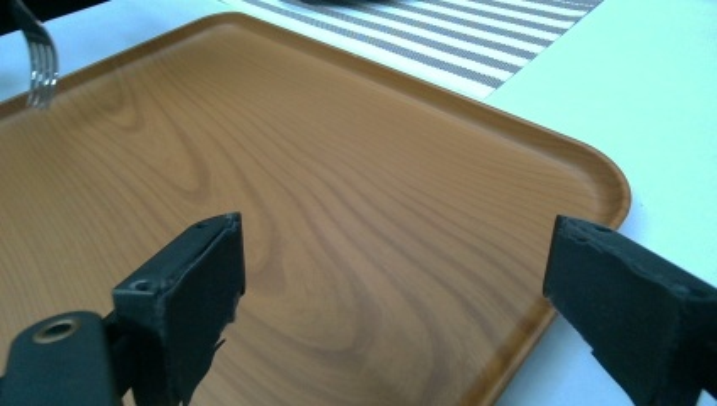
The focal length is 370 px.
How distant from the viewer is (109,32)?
39.7 cm

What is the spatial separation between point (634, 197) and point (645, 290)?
0.130 metres

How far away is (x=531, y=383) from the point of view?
4.88 inches

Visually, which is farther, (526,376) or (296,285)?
(296,285)

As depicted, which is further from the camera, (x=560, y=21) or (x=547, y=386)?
(x=560, y=21)

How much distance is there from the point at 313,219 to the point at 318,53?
0.534ft

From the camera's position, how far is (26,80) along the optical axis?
0.338 meters

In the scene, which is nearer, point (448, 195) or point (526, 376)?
point (526, 376)

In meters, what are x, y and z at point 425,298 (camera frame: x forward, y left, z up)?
(0.145, -0.027, -0.037)

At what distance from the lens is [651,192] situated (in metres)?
0.169

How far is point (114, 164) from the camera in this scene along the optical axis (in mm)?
230

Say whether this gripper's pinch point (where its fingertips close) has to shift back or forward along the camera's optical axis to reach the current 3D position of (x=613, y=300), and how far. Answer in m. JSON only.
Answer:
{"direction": "back", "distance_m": 0.040}

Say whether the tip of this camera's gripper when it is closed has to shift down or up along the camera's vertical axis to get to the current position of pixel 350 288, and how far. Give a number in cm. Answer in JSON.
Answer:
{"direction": "down", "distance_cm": 2.7}

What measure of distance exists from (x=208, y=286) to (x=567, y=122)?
0.211 m

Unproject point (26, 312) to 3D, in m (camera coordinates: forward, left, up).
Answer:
(0.166, 0.150, -0.049)

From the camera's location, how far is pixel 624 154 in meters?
0.186

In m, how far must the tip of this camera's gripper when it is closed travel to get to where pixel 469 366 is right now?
0.058

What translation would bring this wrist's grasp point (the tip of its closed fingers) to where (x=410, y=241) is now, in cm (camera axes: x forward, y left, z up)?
(5.2, -1.5, -0.8)

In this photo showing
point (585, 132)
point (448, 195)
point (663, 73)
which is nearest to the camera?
point (448, 195)

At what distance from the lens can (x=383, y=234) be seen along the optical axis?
16.8cm

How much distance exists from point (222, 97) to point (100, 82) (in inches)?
5.09

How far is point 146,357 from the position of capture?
60 millimetres

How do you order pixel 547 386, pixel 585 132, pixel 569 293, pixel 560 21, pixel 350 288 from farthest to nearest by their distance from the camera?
pixel 560 21 > pixel 585 132 > pixel 350 288 > pixel 547 386 > pixel 569 293

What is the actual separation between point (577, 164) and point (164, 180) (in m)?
0.222

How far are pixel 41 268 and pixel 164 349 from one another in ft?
0.577

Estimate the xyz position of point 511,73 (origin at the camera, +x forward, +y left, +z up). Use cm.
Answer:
(24.7, -10.5, 8.8)

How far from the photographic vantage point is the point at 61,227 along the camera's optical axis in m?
0.199
